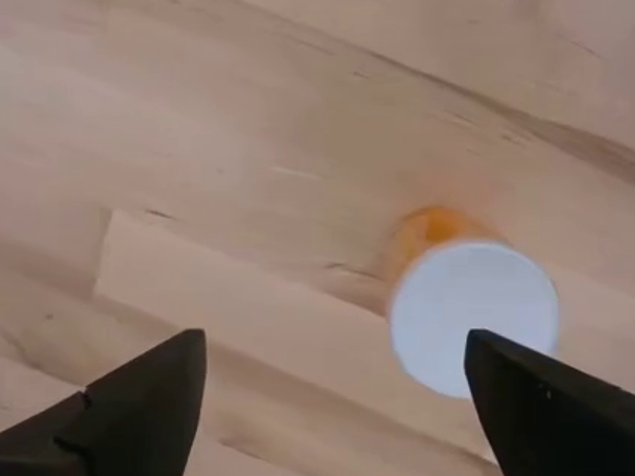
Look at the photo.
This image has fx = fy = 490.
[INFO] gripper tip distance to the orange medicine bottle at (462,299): 3.8cm
